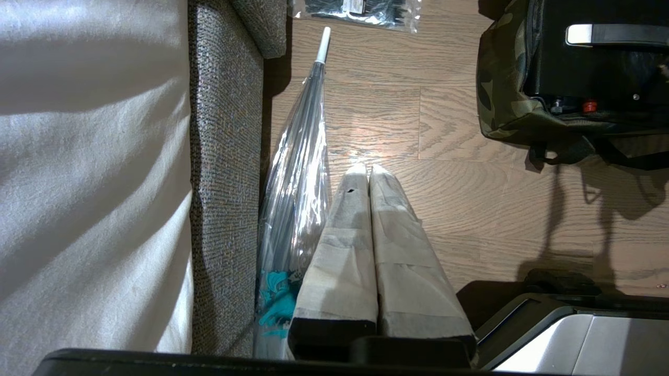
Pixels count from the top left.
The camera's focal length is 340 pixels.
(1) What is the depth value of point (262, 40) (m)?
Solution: 0.417 m
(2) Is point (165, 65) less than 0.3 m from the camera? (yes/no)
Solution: yes
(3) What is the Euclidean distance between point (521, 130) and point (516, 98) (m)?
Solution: 0.069 m
